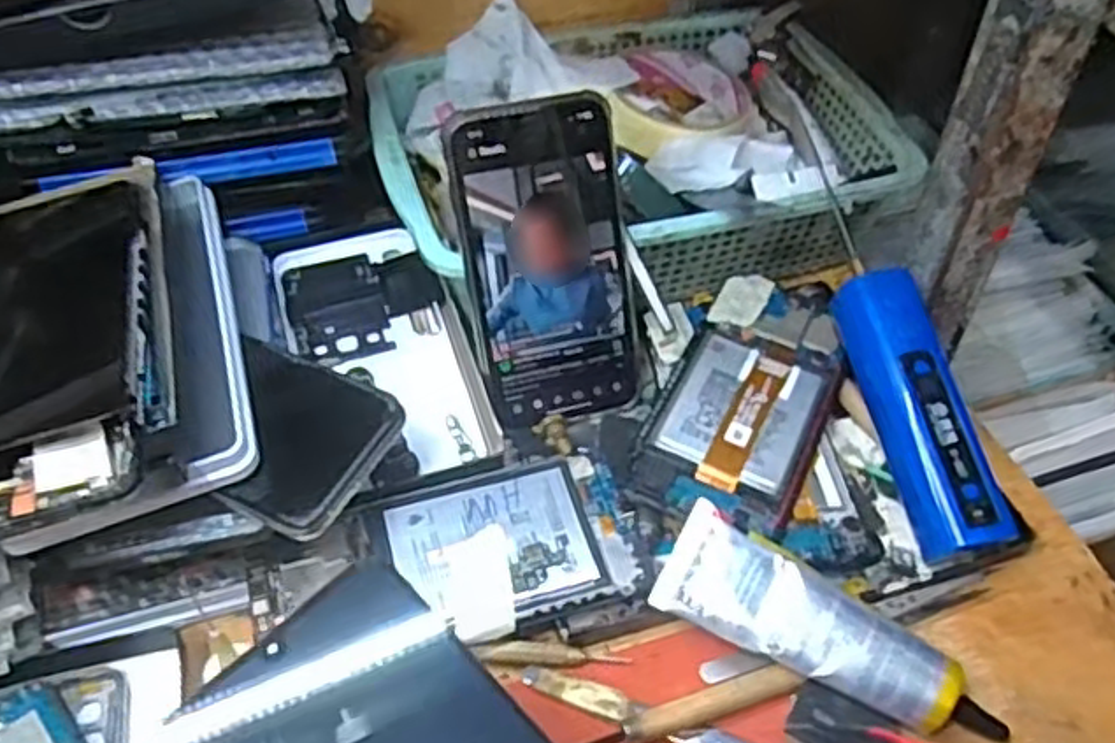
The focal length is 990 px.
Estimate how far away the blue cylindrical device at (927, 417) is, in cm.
43.9
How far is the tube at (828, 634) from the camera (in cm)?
37.9
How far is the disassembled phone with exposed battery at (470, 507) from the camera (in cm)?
41.2
